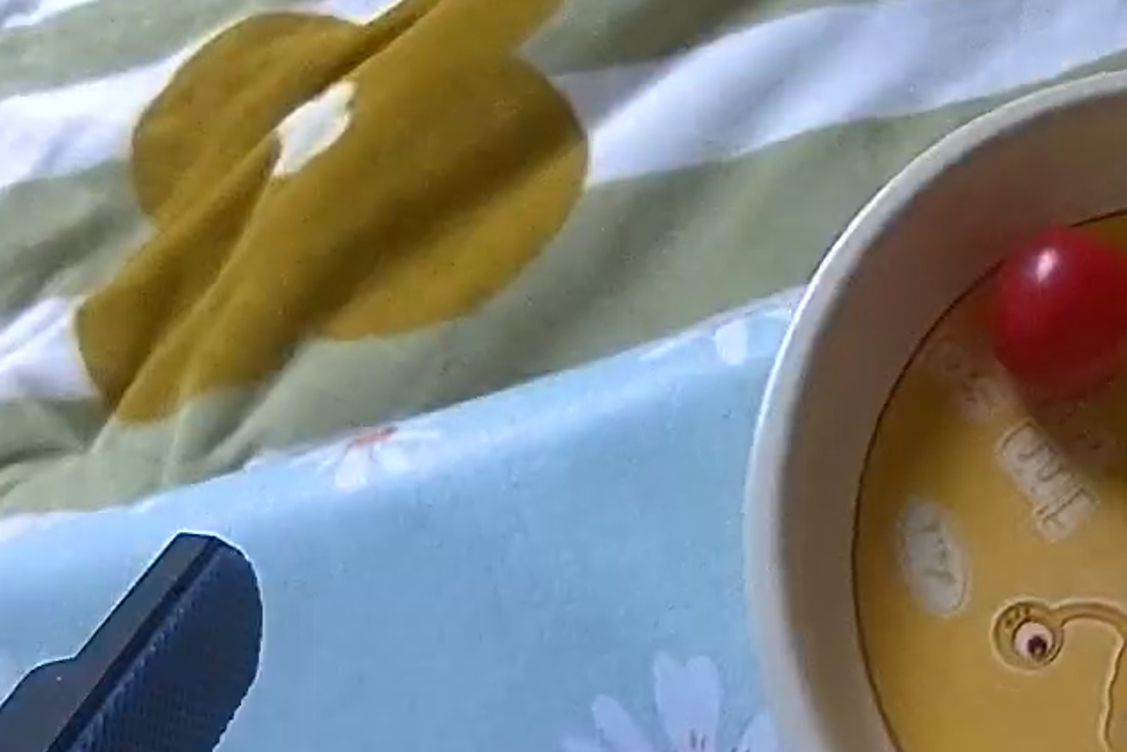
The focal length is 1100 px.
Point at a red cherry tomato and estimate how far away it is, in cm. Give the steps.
Pixel: (1067, 297)
Opposite edges: (1068, 227), (1068, 399)
Size in the image = 399 - 227 = 172 px
True size ≈ 3.3 cm
Distance from the camera = focal length * true size / size in the image = 1100 * 3.3 / 172 = 21.1 cm
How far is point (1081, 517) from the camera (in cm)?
19.9
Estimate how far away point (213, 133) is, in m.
0.51
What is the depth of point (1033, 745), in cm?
17.5
